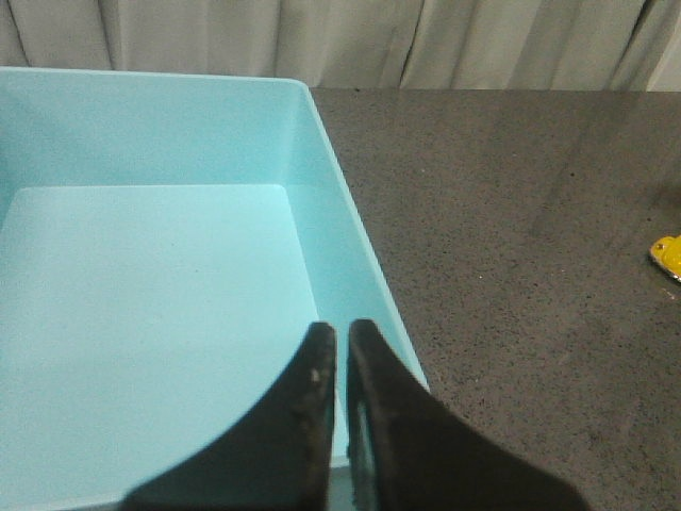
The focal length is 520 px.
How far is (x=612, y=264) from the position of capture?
48.1cm

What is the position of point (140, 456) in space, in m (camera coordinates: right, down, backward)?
(-0.107, 0.119, -0.284)

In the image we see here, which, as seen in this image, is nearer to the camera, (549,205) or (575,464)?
(575,464)

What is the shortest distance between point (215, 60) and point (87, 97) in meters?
0.236

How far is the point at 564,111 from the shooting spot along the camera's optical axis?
71.6 centimetres

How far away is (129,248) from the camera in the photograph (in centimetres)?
39.3

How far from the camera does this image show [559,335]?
40.3 cm

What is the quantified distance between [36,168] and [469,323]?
1.169 feet

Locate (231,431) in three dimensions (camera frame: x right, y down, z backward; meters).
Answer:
(-0.015, 0.026, -0.070)

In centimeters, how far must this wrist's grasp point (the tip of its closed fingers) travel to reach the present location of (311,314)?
25.7

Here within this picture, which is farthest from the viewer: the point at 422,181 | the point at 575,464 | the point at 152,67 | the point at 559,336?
the point at 152,67

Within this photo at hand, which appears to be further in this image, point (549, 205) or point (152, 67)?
point (152, 67)

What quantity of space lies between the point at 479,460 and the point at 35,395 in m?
0.310

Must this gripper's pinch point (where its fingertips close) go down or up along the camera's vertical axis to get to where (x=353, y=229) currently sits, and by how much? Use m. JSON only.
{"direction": "up", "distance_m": 0.036}

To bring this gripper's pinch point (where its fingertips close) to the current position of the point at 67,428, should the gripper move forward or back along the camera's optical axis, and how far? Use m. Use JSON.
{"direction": "forward", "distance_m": 0.172}

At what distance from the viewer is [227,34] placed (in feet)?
1.904

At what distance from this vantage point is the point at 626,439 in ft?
1.123

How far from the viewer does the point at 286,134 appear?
44.3 centimetres

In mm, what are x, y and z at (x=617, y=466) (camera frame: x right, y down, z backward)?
(170, 143, -326)

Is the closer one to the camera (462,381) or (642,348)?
(462,381)

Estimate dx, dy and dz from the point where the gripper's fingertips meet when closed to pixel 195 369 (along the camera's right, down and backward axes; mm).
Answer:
(-90, 51, -209)

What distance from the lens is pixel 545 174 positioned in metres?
0.583

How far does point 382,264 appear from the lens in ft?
1.407

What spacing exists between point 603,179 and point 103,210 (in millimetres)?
517

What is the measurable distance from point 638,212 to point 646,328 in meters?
0.175

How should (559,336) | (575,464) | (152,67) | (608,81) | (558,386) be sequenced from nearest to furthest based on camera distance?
1. (575,464)
2. (558,386)
3. (559,336)
4. (152,67)
5. (608,81)

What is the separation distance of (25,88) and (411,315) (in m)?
0.321
